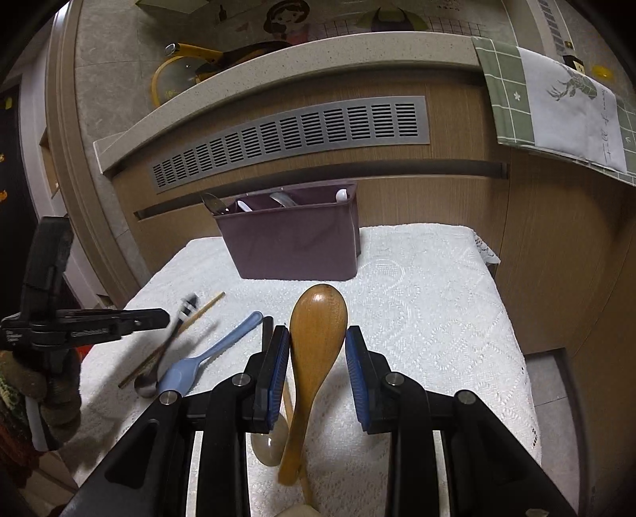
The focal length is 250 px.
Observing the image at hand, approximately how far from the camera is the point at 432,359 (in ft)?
0.63

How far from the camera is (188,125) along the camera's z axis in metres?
0.38

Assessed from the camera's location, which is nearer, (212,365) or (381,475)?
(381,475)

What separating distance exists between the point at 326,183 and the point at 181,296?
287mm

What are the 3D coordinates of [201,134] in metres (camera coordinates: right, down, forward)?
(-0.226, -0.266, 0.388)

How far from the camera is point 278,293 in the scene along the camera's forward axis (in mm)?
318

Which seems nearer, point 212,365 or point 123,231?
point 212,365

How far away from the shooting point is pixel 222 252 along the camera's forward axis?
448 mm

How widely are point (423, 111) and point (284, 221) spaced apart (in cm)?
27.5

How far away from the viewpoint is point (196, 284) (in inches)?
14.76

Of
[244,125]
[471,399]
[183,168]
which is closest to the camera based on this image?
[471,399]

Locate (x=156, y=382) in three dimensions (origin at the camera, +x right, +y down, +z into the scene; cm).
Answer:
(-17.7, 12.4, 20.6)

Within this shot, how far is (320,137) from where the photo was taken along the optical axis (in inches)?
14.00

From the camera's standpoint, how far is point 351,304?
275 millimetres

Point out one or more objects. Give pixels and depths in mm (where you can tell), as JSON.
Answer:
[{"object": "vent grille", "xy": [286, 139], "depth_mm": 368}, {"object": "purple utensil holder", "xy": [294, 242], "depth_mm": 297}, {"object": "green checked towel", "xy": [557, 95]}, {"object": "blue spoon", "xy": [214, 351], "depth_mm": 242}, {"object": "wooden spoon", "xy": [318, 313], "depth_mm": 119}, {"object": "cloth", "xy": [437, 318], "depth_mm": 228}]

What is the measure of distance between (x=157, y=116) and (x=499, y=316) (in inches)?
25.65

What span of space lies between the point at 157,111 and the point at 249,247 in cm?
37.5

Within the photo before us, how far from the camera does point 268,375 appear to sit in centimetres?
8.3
